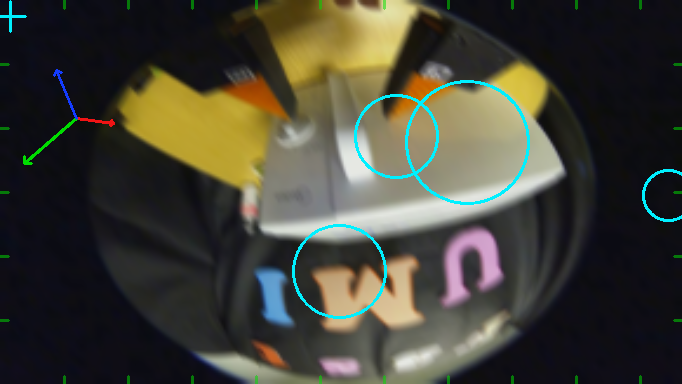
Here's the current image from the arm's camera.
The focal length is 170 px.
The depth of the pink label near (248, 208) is 0.470 m.
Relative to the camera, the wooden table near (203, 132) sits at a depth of 0.257 m.
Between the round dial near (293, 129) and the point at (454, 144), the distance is 0.145 m.
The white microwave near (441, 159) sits 0.115 m from the camera.
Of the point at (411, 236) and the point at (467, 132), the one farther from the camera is the point at (411, 236).
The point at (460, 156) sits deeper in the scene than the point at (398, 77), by 0.028 m.
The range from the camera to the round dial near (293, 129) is 0.146 m.
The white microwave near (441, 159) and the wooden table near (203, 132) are 0.418 m apart.
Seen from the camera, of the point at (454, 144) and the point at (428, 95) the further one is the point at (454, 144).
